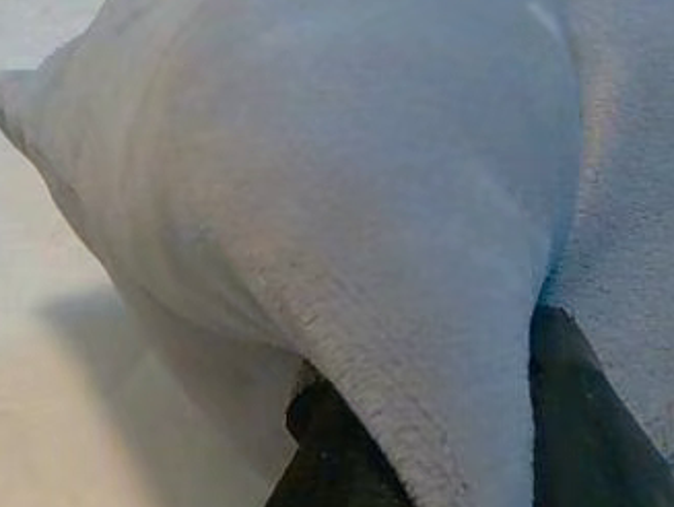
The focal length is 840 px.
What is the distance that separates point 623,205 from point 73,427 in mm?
298

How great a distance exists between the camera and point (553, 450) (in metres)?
0.062

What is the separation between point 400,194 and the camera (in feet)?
0.243

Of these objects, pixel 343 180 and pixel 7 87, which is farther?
pixel 7 87

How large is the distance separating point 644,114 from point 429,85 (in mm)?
36

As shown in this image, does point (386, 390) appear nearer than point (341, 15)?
Yes

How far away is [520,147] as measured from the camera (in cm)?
9.2

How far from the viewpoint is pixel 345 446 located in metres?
0.063

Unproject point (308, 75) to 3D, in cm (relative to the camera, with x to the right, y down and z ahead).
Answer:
(-0.3, -1.9, 9.0)

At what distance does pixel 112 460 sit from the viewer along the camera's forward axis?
13.27 inches

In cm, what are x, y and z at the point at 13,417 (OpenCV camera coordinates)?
(-13.5, 6.9, 35.9)

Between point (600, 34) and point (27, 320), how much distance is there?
0.352 meters

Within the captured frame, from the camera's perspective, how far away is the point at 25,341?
15.63 inches

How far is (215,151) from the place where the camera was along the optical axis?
93 millimetres

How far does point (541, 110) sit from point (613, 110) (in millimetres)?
14

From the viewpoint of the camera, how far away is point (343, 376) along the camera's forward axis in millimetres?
65

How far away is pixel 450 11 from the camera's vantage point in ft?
0.340

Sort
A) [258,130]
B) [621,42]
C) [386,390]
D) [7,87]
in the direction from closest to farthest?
1. [386,390]
2. [258,130]
3. [621,42]
4. [7,87]

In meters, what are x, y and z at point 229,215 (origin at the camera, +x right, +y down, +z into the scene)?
(-0.010, -0.004, 0.084)

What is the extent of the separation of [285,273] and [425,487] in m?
0.023

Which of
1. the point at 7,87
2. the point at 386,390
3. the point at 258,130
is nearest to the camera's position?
the point at 386,390

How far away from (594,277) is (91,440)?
287 millimetres

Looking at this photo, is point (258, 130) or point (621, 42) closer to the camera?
point (258, 130)
